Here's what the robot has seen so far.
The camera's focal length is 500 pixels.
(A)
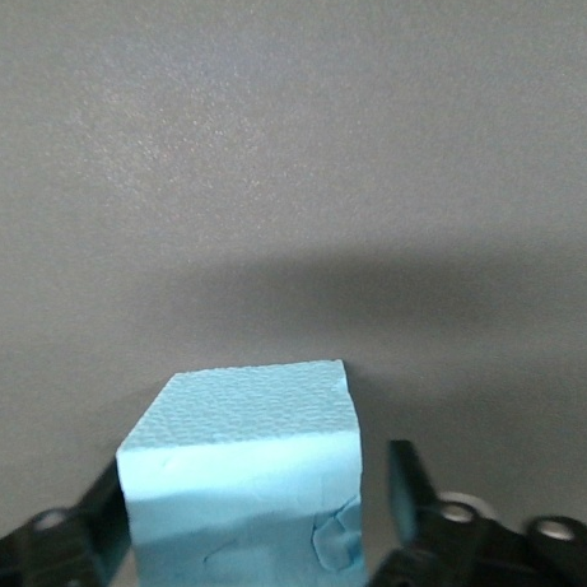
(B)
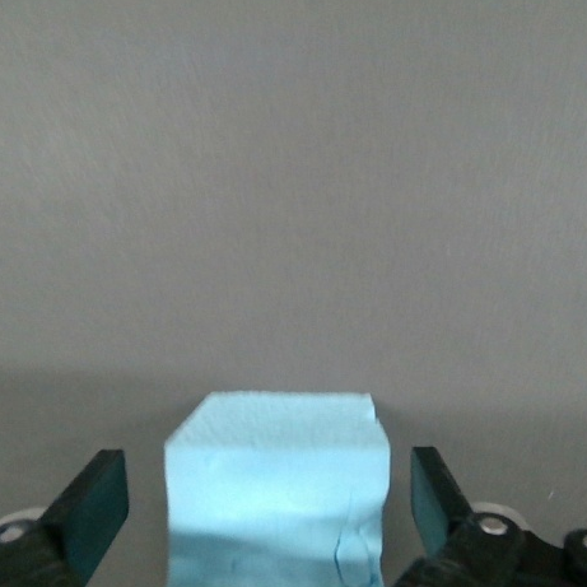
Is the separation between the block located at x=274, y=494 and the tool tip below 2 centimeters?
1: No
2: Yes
1: No
